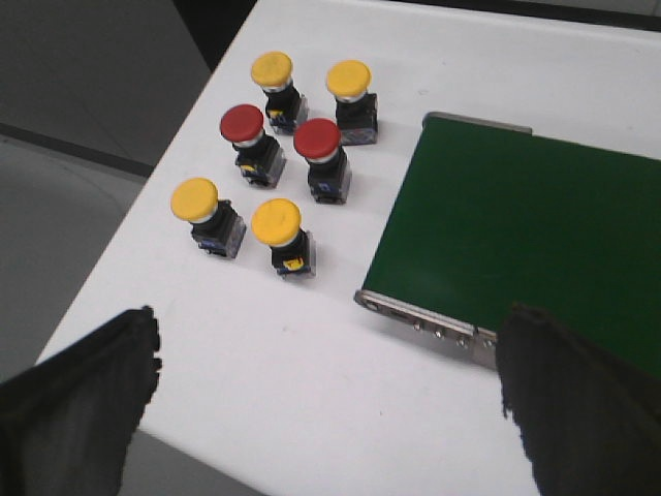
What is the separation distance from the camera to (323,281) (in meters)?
0.424

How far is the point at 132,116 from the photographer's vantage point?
47.00 inches

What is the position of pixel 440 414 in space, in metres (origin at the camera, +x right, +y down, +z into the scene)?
(0.077, 0.134, 0.359)

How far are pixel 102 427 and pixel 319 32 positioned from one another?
1.759 ft

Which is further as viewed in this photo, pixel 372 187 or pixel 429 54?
pixel 429 54

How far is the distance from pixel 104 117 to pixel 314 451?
3.720 ft

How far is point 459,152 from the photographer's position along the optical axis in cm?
37.5

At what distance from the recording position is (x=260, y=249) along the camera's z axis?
45.1 centimetres

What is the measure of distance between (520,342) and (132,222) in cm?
44.8

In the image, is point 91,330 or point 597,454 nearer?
point 597,454

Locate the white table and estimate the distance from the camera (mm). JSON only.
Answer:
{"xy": [310, 392], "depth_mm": 384}

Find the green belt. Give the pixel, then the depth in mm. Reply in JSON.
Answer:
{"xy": [528, 226], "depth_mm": 338}

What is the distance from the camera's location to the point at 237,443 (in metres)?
0.377

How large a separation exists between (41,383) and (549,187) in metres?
0.337

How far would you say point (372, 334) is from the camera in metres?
0.395

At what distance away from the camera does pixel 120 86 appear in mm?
1085

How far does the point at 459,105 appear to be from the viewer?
0.481m

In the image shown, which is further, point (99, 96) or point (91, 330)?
point (99, 96)

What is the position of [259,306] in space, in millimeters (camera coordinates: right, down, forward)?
(-60, 68, 425)
